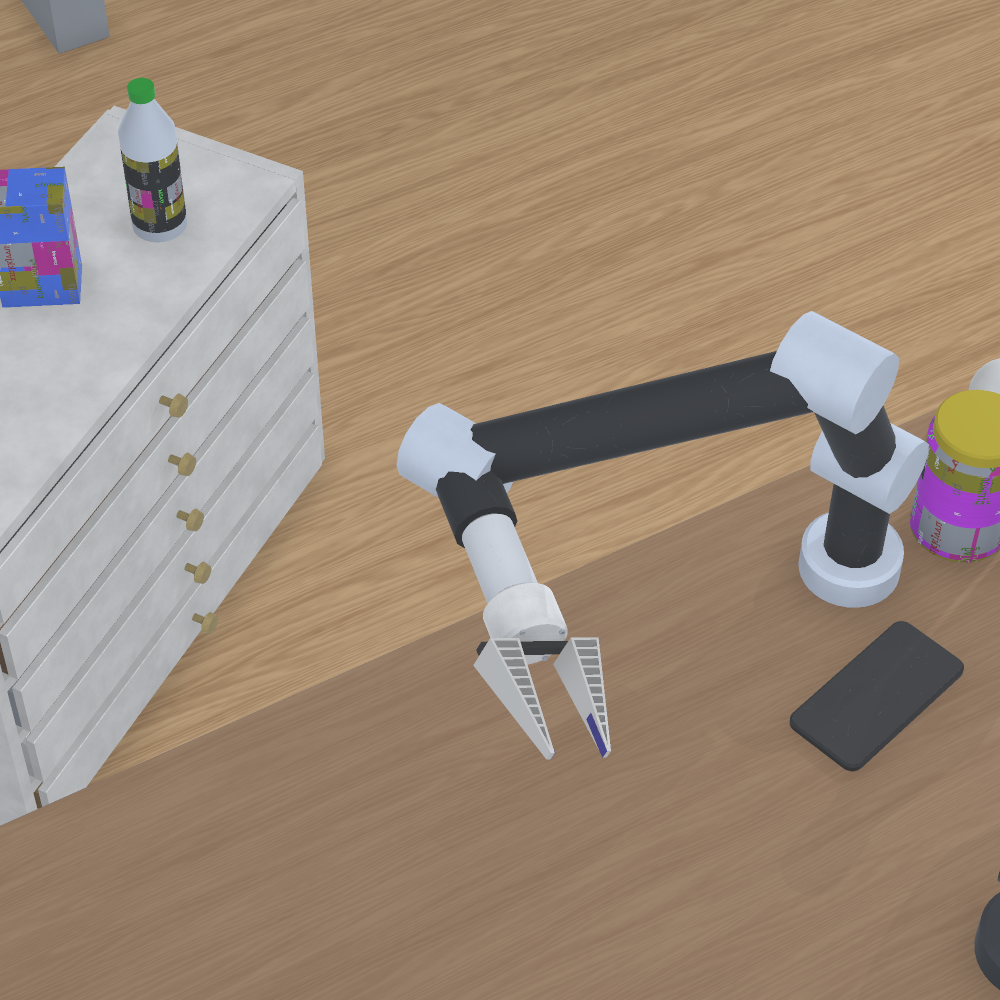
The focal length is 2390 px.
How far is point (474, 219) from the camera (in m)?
3.58
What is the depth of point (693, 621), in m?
2.03
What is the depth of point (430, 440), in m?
1.86
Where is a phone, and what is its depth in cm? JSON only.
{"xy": [876, 695], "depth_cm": 197.4}
